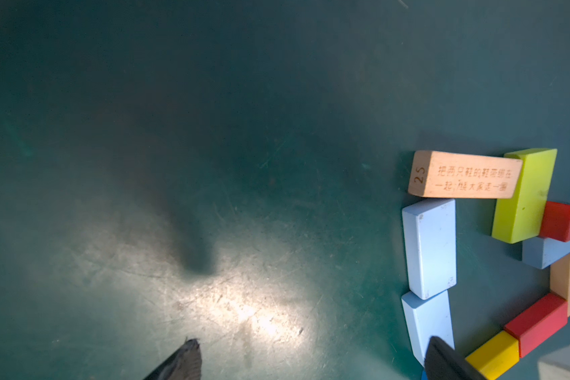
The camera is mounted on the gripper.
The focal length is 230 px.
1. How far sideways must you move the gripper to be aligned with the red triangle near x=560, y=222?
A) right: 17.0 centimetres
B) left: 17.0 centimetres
A)
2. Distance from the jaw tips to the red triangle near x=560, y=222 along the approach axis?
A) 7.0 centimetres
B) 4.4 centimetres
A)
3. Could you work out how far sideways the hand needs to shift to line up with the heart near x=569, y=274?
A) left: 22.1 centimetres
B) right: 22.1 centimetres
B)
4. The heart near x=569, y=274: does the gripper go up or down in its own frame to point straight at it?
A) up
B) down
B)
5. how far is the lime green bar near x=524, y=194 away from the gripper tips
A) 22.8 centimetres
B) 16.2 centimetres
B)
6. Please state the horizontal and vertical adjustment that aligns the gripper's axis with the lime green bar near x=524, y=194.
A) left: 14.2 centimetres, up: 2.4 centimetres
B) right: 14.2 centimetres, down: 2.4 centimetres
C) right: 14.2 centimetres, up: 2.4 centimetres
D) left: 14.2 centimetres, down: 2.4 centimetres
C)
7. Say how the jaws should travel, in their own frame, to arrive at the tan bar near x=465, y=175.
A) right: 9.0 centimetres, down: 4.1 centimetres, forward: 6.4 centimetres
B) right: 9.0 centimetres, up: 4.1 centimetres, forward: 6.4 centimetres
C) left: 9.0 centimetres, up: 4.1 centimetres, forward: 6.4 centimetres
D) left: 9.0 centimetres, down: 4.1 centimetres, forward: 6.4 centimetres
B)
